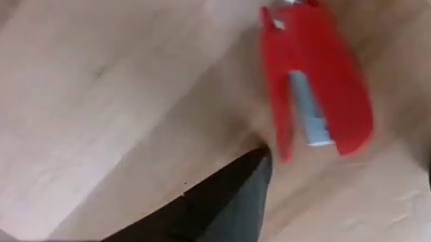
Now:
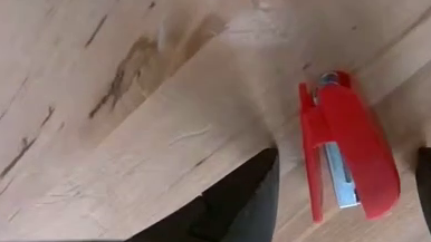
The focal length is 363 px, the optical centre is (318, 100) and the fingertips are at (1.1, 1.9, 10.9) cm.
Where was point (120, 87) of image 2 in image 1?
out of view
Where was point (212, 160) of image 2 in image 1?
[116, 71]
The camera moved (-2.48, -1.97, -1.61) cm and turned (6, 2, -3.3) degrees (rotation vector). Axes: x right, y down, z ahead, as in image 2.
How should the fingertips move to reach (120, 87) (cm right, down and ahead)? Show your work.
Same point in image 1: out of view, so can't triangulate
Depth ≈ 10.3 cm
Right of the camera = (x - centre x) × depth / focal length = (120 - 318) × 10.3 / 363 = -5.6 cm
Down from the camera = (y - centre y) × depth / focal length = (87 - 100) × 10.3 / 363 = -0.4 cm
From the fingertips = (right, down, depth) - fingertips = (-5.6, -0.4, 10.3) - (1.1, 1.9, 10.9) = (-6.7, -2.3, -0.6) cm
If I closed now, would that point be between the fingertips? no
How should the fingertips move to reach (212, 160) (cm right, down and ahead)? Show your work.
Same point in image 1: (116, 71)
Lens distortion: small
Without the rotation = (116, 71) rotated by (-6, -2, 3.3) degrees = (101, 97)
Disparity in x = 101 - 212 = -111 px
Pixels from centre = 101 - 318 = -217 px
Depth = (focal length × move right - pixels from centre × move ahead) / disparity = (363 × (-2.48) - (-217) × (-1.61)) / (-111) = (-900.24 - 349.37) / (-111) = -1249.61 / (-111) = 11.3 cm
Right of the camera = (x - centre x) × depth / focal length = (212 - 318) × 11.3 / 363 = -3.3 cm
Down from the camera = (y - centre y) × depth / focal length = (160 - 100) × 11.3 / 363 = 1.9 cm
From the fingertips = (right, down, depth) - fingertips = (-3.3, 1.9, 11.3) - (1.1, 1.9, 10.9) = (-4.4, 0.0, 0.4) cm
If I closed now, would that point be between the fingertips? maybe
